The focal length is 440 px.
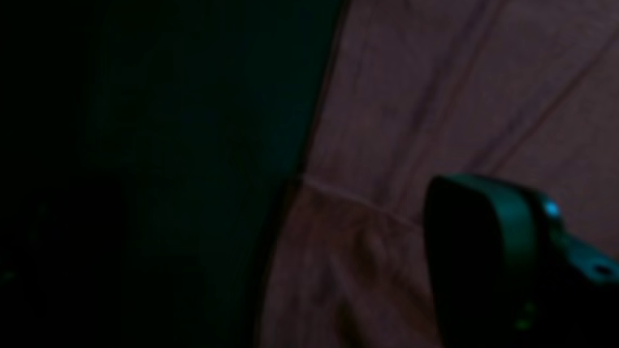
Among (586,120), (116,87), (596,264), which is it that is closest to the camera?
(596,264)

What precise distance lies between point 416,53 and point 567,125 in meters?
0.134

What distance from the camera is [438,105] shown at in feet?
0.837

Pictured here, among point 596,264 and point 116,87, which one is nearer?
point 596,264

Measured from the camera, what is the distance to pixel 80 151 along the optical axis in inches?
6.73

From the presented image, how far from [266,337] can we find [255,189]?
0.221 ft

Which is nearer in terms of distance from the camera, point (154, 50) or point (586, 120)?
point (154, 50)

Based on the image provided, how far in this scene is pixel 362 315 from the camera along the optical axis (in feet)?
0.690

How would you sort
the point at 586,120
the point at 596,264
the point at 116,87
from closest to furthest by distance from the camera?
1. the point at 596,264
2. the point at 116,87
3. the point at 586,120

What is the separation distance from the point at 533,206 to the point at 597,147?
0.981 feet

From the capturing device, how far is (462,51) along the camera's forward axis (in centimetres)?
26.7

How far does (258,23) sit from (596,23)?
25.4 cm

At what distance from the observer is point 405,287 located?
222mm

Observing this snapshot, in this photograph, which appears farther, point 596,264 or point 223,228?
point 223,228

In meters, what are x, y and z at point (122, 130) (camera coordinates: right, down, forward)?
(-0.076, -0.018, 0.179)

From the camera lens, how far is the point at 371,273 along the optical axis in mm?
215

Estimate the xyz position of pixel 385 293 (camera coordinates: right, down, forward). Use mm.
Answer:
(38, 59, 217)

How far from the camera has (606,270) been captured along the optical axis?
0.069m

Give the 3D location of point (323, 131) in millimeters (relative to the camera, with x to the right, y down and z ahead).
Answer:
(6, -20, 219)

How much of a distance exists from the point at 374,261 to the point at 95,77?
0.486 ft

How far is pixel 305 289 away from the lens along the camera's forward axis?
0.661 ft

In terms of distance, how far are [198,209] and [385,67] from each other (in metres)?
0.122

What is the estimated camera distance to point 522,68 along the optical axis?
0.956ft
